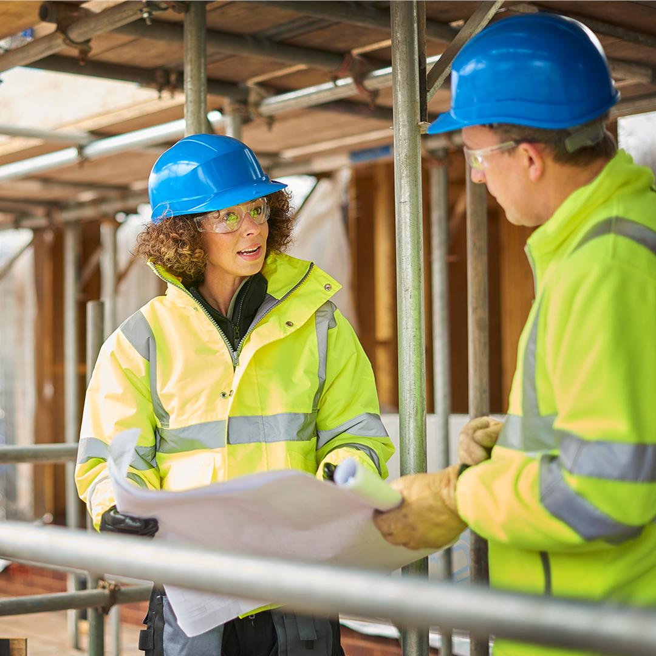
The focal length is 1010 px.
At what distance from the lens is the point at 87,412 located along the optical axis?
2535 mm

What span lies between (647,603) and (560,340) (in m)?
0.46

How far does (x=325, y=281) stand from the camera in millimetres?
2711

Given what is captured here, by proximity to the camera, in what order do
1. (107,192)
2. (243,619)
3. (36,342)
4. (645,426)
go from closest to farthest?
(645,426) → (243,619) → (107,192) → (36,342)

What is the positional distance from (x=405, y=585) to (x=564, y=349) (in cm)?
54

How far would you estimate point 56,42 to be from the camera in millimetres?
3941

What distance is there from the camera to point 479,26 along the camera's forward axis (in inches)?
107

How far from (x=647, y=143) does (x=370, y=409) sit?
2.54m

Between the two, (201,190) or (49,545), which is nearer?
(49,545)

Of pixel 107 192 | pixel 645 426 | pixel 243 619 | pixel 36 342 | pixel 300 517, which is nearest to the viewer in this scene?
pixel 645 426

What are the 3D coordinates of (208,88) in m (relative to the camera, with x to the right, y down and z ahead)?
(-0.58, -1.16, 4.87)

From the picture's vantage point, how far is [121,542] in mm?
1419

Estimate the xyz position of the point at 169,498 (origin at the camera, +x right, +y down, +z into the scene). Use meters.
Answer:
(-0.29, 0.32, 1.86)

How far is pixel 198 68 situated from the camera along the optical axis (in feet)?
11.3

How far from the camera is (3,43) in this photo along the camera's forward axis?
5.37 metres

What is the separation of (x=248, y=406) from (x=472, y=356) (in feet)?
8.03

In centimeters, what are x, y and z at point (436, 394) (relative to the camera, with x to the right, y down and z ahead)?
(61, 37, 567)

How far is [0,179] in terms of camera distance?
680 cm

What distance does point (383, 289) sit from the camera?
27.5 ft

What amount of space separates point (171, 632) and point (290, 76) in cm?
322

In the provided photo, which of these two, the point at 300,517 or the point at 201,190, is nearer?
the point at 300,517

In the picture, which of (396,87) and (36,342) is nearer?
(396,87)

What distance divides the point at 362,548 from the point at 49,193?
22.7 feet
